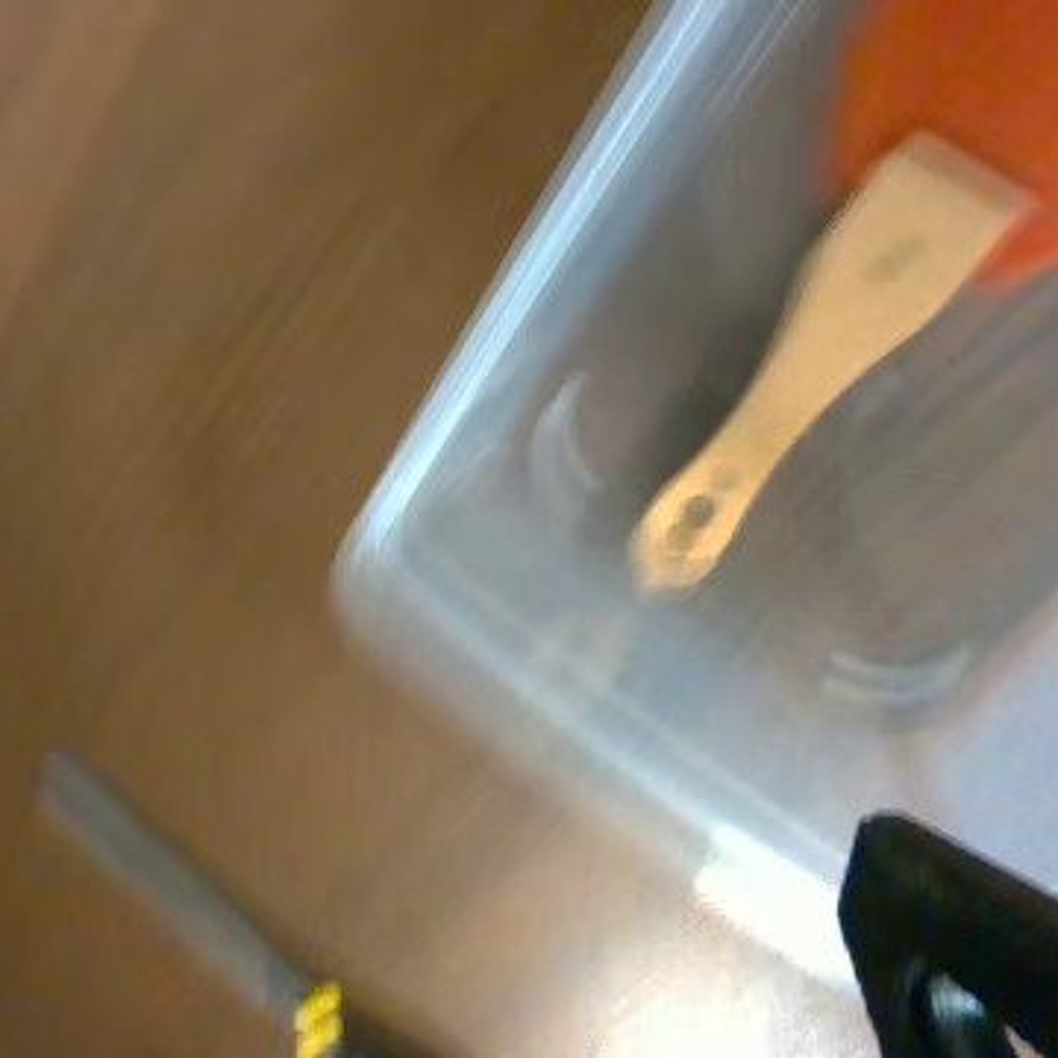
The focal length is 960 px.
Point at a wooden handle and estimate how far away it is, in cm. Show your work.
Pixel: (936, 207)
Edges: (636, 567), (974, 161)
Apparent span = sqrt((974 - 636)^2 + (567 - 161)^2) = 528 px
Real span ≈ 14.4 cm
Distance from the camera = focal length * real span / apparent span = 960 * 14.4 / 528 = 26.2 cm
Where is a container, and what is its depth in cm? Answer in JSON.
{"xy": [1000, 642], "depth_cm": 27.9}
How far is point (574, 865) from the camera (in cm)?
34.9
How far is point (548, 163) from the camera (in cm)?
28.1
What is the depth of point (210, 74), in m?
0.306
